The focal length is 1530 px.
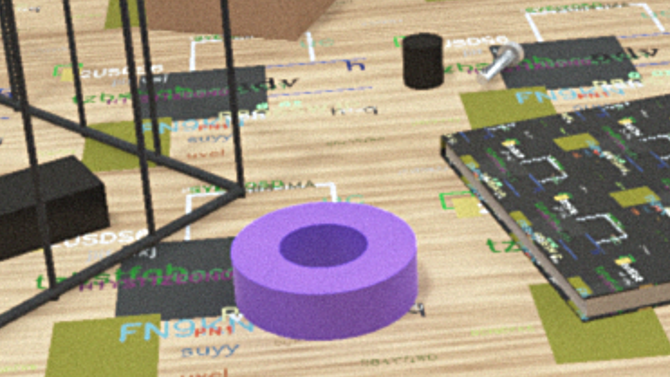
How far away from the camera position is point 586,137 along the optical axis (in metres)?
0.634

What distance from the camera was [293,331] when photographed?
1.734 ft

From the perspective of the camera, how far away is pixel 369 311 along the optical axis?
0.527m

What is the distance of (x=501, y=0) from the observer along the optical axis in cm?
80.6
